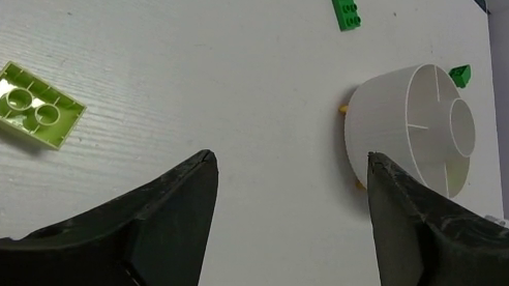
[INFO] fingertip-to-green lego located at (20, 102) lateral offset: 15.9 cm left
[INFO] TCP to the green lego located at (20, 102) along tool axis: 6.9 cm
